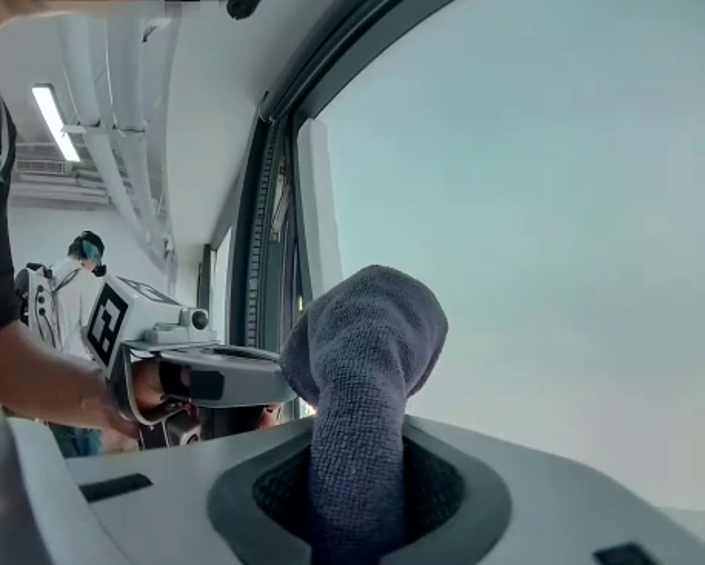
> Looking at this photo, what's the depth of the surface at (x=322, y=407)? Use cm. Digits only.
7.7
> What's the distance to the cloth @ (x=360, y=364) from the camera position? Use cm. Digits only.
8.5
> Check: the pale pane @ (x=574, y=222) nearer than 40 cm to camera? Answer yes or no.
yes
